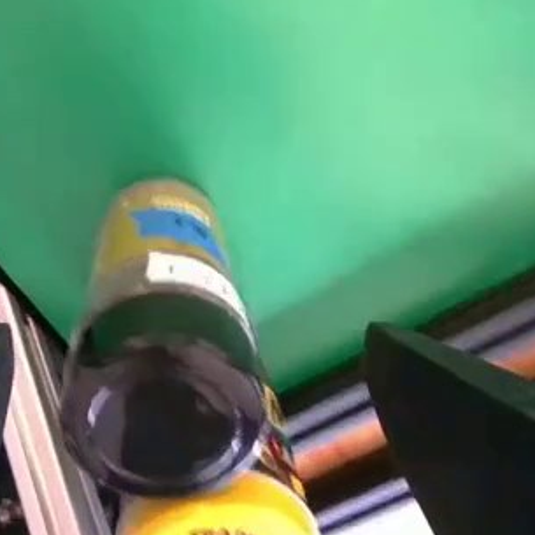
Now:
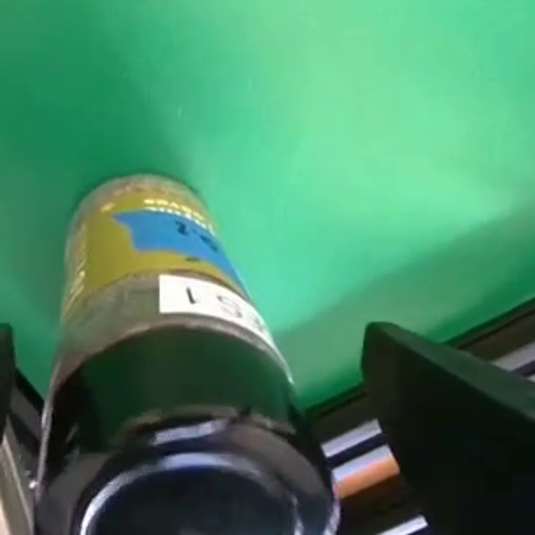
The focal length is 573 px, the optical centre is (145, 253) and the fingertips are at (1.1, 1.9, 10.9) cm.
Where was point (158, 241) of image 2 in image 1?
[156, 226]
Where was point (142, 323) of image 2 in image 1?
[135, 290]
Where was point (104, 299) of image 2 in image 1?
[112, 276]
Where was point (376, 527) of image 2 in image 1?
[361, 485]
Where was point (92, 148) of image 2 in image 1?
[116, 155]
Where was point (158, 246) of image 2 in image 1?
[155, 230]
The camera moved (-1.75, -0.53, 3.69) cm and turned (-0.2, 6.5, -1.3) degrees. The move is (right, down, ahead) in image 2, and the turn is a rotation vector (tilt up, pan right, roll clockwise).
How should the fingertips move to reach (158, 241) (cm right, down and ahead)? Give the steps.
Match in image 1: (156, 226)
Lens distortion: small
Corrected for the turn = (156, 226) rotated by (0.2, -6.5, 1.3) degrees = (91, 223)
Shift in x = 91 - 158 = -67 px
Pixels from centre = 91 - 145 = -54 px
Depth = (focal length * move right - pixels from centre * move ahead) / shift = (573 * (-1.75) - (-54) * 3.69) / (-67) = (-1002.75 - (-199.26)) / (-67) = -803.49 / (-67) = 12.0 cm
Right of the camera = (x - centre x) * depth / focal length = (158 - 145) * 12.0 / 573 = 0.3 cm
Down from the camera = (y - centre y) * depth / focal length = (241 - 253) * 12.0 / 573 = -0.3 cm
From the fingertips = (right, down, depth) - fingertips = (0.3, -0.3, 12.0) - (1.1, 1.9, 10.9) = (-0.8, -2.2, 1.1) cm
Between the fingers? no
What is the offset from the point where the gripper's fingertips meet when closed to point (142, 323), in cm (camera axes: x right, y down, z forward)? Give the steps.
Match in image 1: (135, 290)
Lens distortion: small
Corrected for the turn = (135, 290) rotated by (0.2, -6.5, 1.3) degrees = (69, 287)
Shift in x = 69 - 142 = -73 px
Pixels from centre = 69 - 145 = -76 px
Depth = (focal length * move right - pixels from centre * move ahead) / shift = (573 * (-1.75) - (-76) * 3.69) / (-73) = (-1002.75 - (-280.44)) / (-73) = -722.31 / (-73) = 9.9 cm
Right of the camera = (x - centre x) * depth / focal length = (142 - 145) * 9.9 / 573 = -0.1 cm
Down from the camera = (y - centre y) * depth / focal length = (323 - 253) * 9.9 / 573 = 1.2 cm
From the fingertips = (right, down, depth) - fingertips = (-0.1, 1.2, 9.9) - (1.1, 1.9, 10.9) = (-1.2, -0.7, -1.0) cm
Between the fingers? yes
